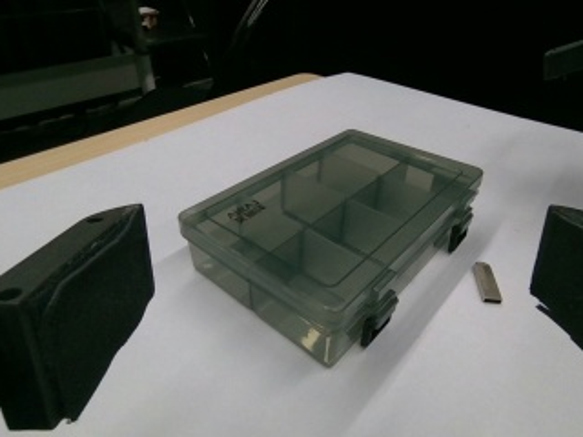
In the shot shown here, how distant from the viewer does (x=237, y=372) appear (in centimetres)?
22.2

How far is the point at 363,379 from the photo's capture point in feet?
0.71

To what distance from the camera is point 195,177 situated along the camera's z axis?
0.39 m

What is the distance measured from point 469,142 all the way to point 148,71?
1661 millimetres

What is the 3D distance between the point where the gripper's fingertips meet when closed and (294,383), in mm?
135

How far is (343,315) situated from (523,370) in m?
0.12

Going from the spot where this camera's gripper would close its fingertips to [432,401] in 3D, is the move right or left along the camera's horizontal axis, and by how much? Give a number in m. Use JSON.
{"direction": "right", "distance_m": 0.058}

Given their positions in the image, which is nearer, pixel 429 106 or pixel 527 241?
pixel 527 241

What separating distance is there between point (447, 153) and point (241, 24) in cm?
52.0

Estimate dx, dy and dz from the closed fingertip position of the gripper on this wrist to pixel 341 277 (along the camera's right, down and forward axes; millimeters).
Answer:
(10, 25, 100)

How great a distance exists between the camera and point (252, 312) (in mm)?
256

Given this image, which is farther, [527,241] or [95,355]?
[527,241]

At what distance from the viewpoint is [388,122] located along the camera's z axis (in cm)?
51.9

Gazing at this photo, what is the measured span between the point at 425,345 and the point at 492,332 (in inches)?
1.85

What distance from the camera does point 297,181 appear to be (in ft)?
1.04

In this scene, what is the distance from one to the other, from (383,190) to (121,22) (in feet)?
5.87

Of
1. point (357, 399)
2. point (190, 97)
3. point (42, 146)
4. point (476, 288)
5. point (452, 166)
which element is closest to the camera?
point (357, 399)

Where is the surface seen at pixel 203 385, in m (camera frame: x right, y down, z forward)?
(-0.048, 0.090, 0.217)

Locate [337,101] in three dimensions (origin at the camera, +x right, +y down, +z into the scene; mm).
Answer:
(69, -173, 578)

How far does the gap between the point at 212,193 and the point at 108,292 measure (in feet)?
0.98

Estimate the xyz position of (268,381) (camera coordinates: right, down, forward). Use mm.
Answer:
(-12, 89, 217)

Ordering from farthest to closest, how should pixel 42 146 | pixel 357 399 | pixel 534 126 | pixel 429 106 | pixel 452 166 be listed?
1. pixel 42 146
2. pixel 429 106
3. pixel 534 126
4. pixel 452 166
5. pixel 357 399

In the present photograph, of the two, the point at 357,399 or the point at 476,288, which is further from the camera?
the point at 476,288

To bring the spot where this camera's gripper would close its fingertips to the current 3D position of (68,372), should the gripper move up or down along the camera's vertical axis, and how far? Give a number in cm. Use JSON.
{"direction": "down", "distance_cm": 1.8}

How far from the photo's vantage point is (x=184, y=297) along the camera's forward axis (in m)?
0.27

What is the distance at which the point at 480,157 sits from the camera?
44.2cm

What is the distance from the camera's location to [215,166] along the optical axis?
0.41m
